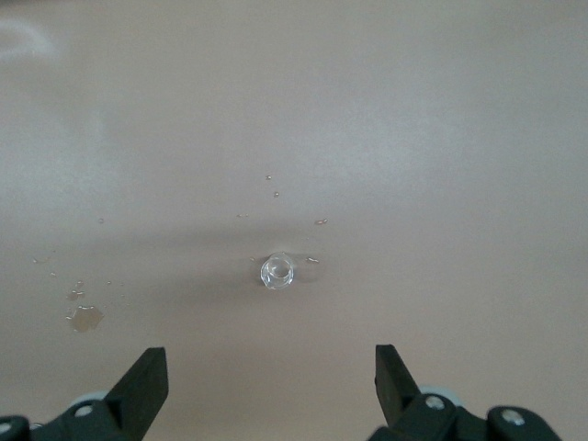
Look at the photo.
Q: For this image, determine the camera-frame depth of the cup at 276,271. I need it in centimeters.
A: 61.2
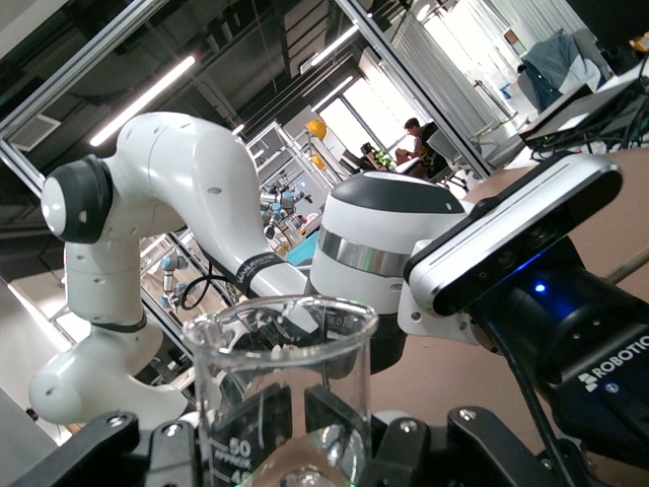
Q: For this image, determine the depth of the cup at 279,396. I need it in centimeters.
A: 9.6
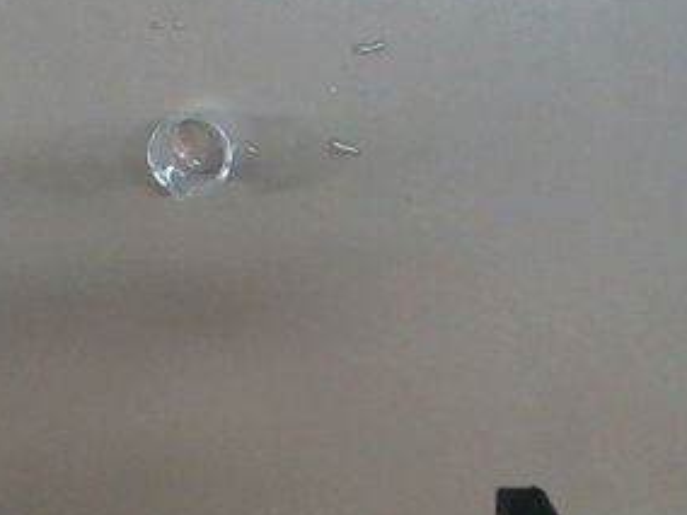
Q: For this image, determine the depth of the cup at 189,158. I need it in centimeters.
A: 61.4
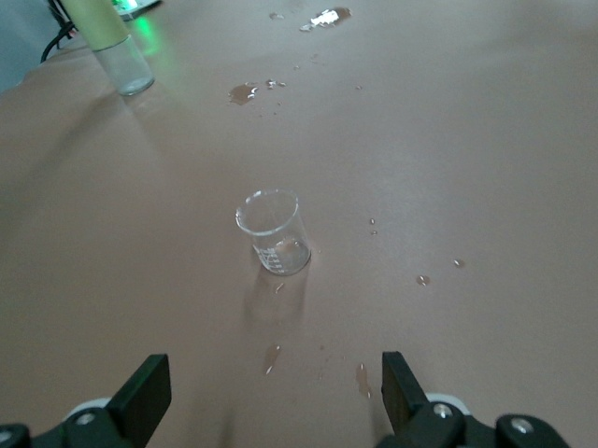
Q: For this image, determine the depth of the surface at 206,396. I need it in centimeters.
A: 25.7
